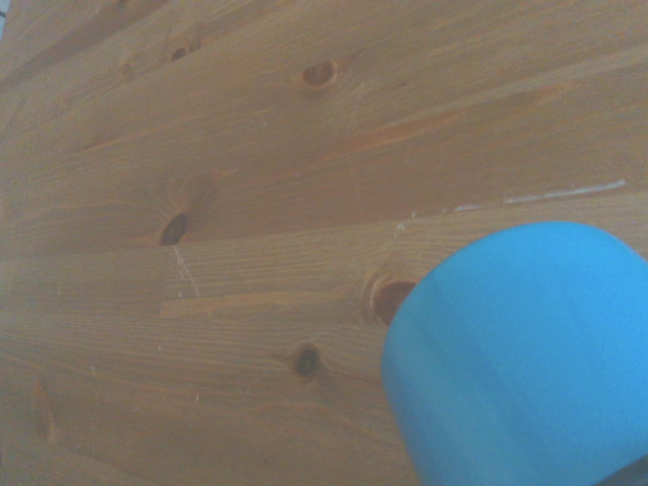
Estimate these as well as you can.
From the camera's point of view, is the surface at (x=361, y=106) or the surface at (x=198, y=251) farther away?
The surface at (x=198, y=251) is farther.
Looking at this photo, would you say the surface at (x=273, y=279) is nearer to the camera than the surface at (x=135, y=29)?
Yes.
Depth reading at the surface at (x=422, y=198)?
0.262 m, roughly.
